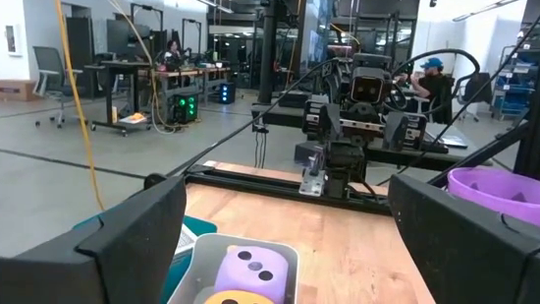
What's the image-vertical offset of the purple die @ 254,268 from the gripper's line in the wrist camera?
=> down by 0.221 meters
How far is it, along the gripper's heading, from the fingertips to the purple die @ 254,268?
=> 0.197 meters
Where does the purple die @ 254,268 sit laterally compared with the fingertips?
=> left by 0.012 meters
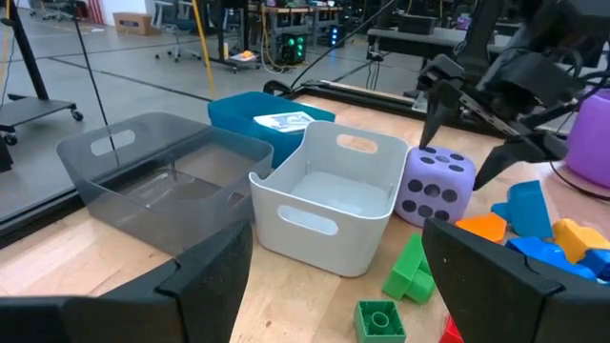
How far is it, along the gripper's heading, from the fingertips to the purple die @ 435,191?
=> 0.242 meters
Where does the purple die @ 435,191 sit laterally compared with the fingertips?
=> right by 0.141 meters
